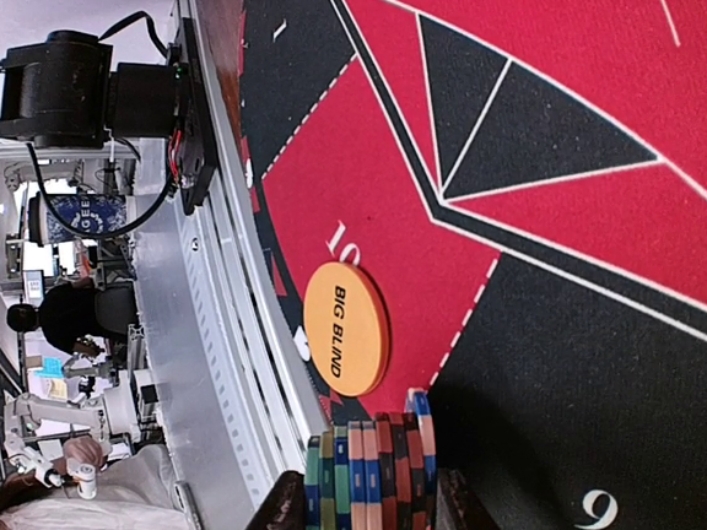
How far is the spot at (278,469) from where the picture was taken? Answer in inches. Format: JSON
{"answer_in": 8.7}

Check which of the spot at (37,367) and the spot at (367,337) is farther from the camera. Format: JSON
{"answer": "spot at (37,367)"}

How far back from the lens is the spot at (356,234)? Answer in inches. Format: JSON
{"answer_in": 5.5}

